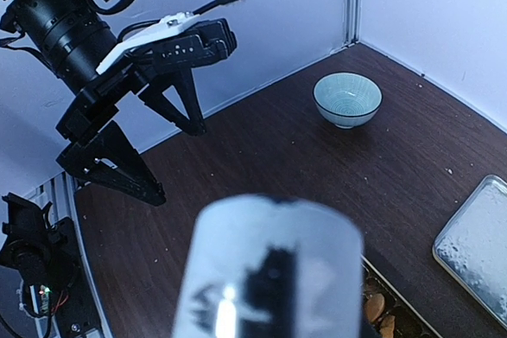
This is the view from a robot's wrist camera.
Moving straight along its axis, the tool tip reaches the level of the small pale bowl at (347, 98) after 42.4 cm.
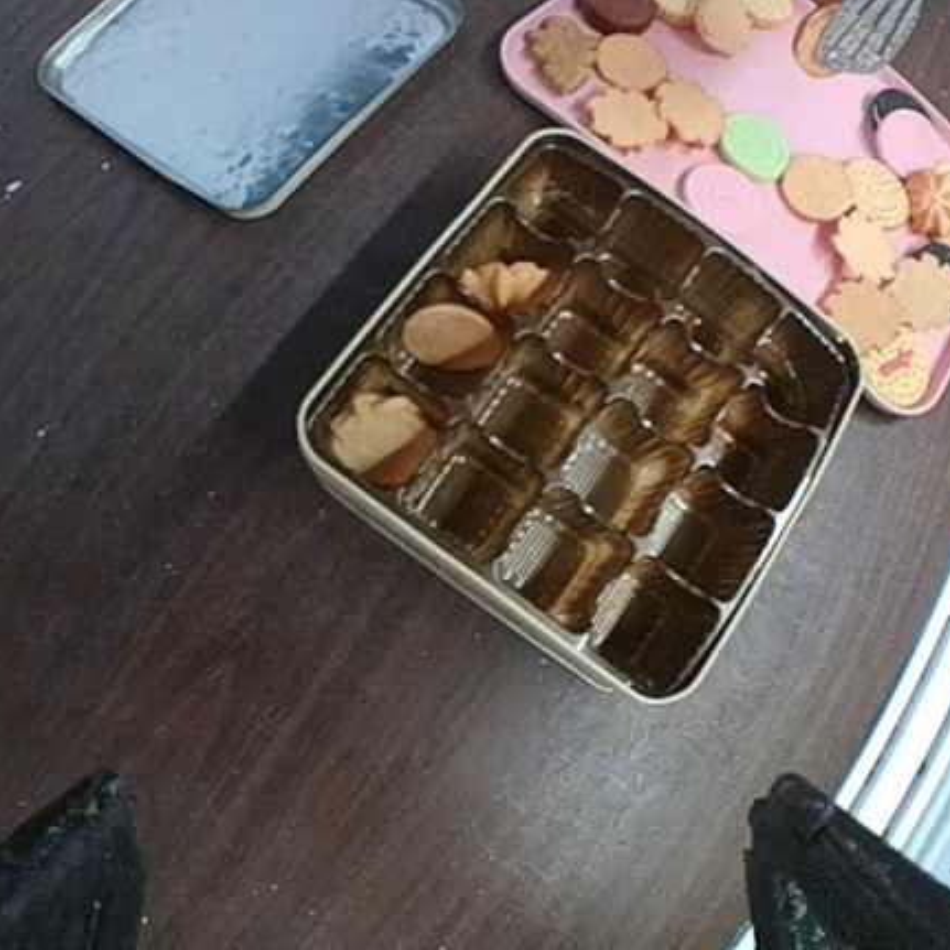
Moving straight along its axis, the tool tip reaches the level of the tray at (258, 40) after 36.0 cm.
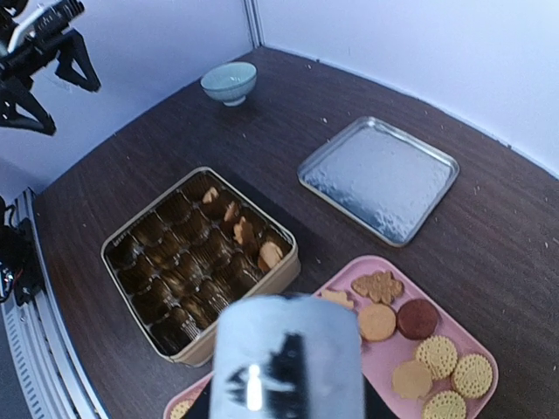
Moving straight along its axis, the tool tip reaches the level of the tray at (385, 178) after 32.3 cm.
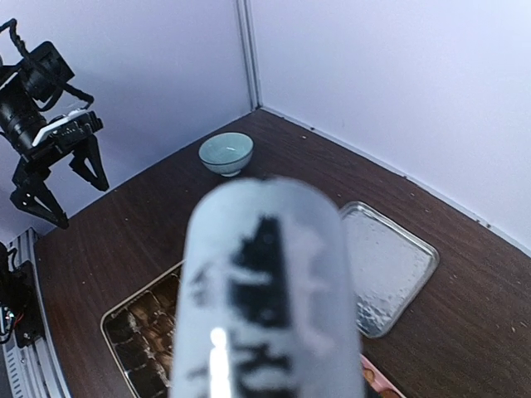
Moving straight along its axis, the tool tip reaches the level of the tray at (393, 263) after 25.9 cm.
